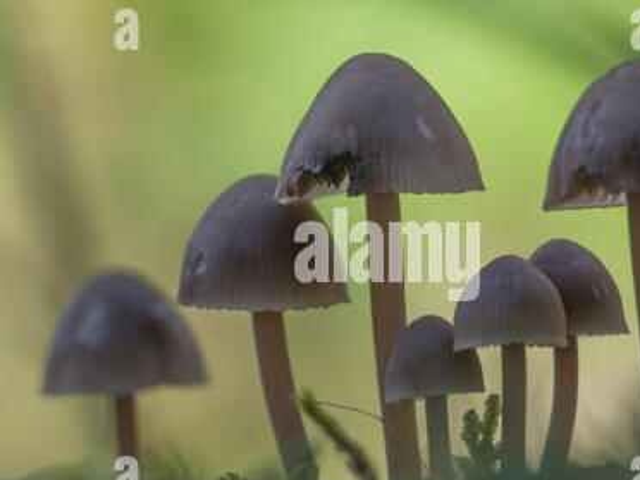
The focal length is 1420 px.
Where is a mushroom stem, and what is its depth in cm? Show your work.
Position in the image: (384, 348)
Edges: (381, 193), (401, 479)
Size in the image = sqrt((401 - 381)^2 + (479 - 193)^2) = 287 px
Physical size: about 3.7 cm
Distance = focal length * physical size / size in the image = 1420 * 3.7 / 287 = 18.3 cm
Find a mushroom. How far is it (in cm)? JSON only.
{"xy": [381, 164], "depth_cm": 17.1}
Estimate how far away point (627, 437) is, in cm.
12.7
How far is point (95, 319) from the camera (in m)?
0.17
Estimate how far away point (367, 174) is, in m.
0.17
